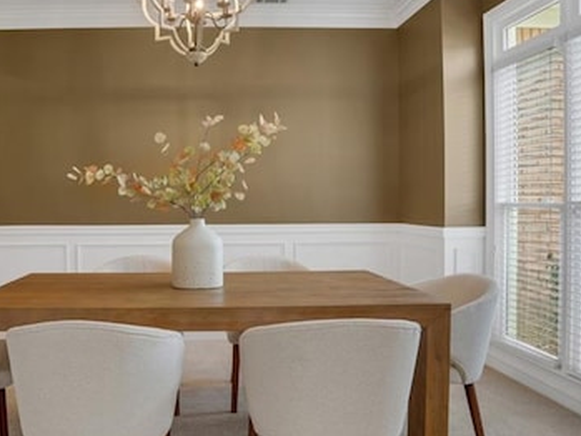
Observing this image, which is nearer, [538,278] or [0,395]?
[0,395]

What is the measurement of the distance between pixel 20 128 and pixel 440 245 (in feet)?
11.1

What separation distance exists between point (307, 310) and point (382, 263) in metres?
2.62

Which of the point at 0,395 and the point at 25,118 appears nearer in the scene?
the point at 0,395

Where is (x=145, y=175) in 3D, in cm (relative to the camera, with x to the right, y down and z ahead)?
(-122, -36, 392)

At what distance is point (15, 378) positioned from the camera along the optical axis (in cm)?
136

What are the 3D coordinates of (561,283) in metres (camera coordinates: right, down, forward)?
(1.49, 0.37, 3.14)

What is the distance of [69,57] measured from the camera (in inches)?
147

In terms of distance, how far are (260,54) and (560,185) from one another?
233cm

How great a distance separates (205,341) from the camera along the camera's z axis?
3943 millimetres

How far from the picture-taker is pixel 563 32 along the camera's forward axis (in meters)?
3.06

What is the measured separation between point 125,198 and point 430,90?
8.13 ft

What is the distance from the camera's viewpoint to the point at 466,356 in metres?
2.20

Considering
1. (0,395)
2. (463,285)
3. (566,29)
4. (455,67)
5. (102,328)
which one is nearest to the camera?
(102,328)

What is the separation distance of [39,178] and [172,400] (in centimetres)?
293

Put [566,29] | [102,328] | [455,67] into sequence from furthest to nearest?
[455,67] → [566,29] → [102,328]

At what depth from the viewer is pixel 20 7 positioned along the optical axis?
355cm

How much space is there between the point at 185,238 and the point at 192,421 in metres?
1.07

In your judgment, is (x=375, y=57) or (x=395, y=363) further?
(x=375, y=57)

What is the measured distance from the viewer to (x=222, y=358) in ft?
11.6

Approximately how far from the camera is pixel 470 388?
2.26 metres

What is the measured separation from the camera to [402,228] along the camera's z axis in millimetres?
4269

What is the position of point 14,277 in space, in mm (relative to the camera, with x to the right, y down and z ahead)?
(-2304, 499, 3717)
